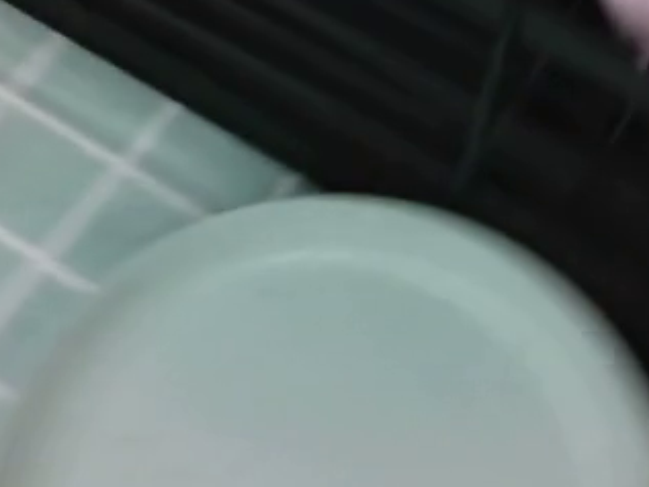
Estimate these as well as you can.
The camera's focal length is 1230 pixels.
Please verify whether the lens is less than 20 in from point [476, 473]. Yes.
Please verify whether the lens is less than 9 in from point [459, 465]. No.
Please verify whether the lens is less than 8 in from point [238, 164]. No.
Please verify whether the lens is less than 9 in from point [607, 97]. No.
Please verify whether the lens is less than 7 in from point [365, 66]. No.
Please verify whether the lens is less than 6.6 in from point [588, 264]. No.
